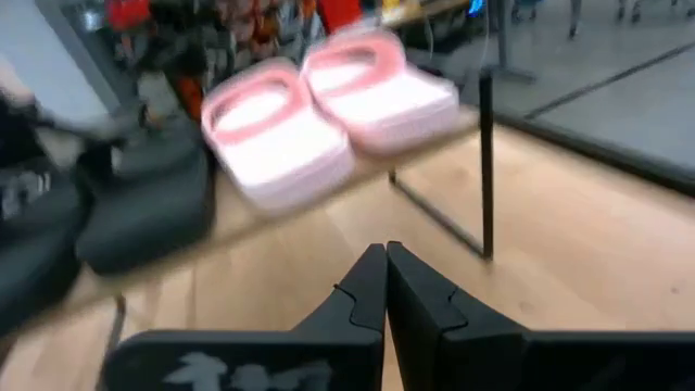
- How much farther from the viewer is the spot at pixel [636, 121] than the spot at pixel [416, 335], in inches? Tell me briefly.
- The gap is 72.9 inches.
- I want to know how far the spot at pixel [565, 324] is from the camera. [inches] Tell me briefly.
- 10.3 inches or so.
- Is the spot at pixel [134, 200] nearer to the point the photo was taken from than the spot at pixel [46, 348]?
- yes
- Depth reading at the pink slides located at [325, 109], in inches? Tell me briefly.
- I'd estimate 11.6 inches.
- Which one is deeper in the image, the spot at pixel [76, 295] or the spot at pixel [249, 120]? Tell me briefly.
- The spot at pixel [249, 120], it's more distant.
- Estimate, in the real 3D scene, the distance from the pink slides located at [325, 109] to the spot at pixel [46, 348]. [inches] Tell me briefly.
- Best guess: 16.3 inches.
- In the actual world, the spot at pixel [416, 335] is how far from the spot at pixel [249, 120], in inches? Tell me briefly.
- Around 10.7 inches, point to point.
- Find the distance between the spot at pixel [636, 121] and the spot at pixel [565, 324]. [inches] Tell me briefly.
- Somewhere around 88.7 inches.
